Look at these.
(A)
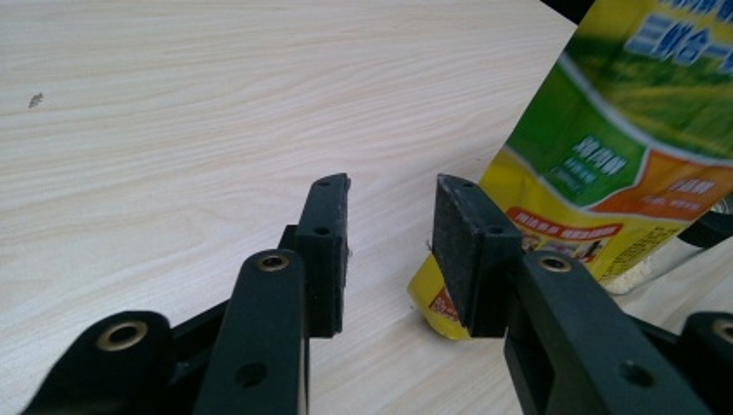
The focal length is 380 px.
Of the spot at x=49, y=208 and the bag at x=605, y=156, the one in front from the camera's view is the bag at x=605, y=156.
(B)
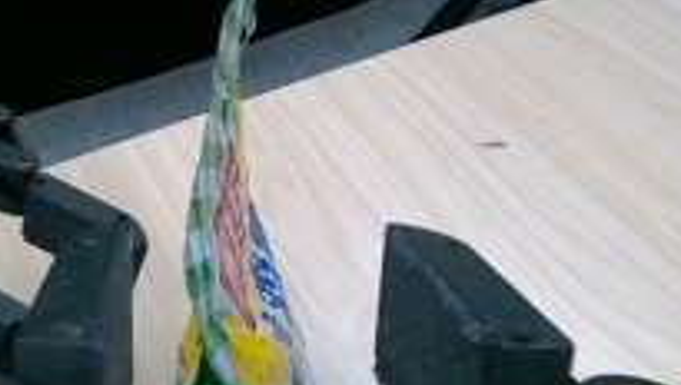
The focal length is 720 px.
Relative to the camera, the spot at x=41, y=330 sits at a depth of 2.6 inches.
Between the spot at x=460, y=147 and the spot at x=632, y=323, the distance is 5.4 inches.
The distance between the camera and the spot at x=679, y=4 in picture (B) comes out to 22.4 inches.
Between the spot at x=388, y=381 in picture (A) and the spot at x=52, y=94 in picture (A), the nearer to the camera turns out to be the spot at x=388, y=381 in picture (A).
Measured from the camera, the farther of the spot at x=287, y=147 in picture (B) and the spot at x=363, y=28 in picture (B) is the spot at x=363, y=28 in picture (B).
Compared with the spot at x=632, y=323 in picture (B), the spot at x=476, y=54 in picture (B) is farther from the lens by 5.7 inches.
